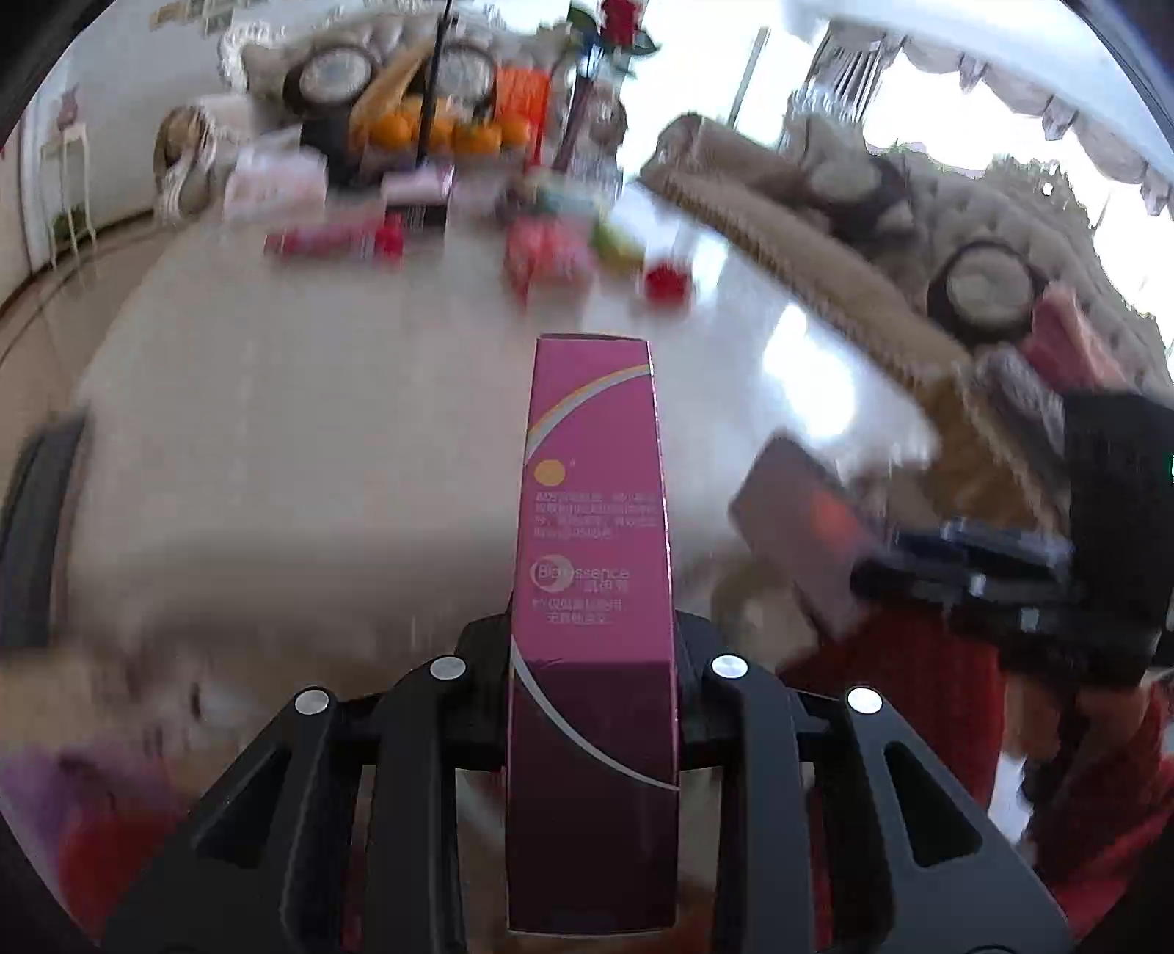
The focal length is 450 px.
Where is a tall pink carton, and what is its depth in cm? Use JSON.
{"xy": [596, 529], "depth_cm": 8.1}
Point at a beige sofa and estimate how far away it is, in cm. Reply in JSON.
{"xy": [918, 243], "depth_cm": 101.3}
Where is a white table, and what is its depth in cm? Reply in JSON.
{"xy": [294, 441], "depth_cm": 18.0}
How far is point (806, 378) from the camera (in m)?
0.341
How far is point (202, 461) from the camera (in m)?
0.157
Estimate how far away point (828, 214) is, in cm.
117.4
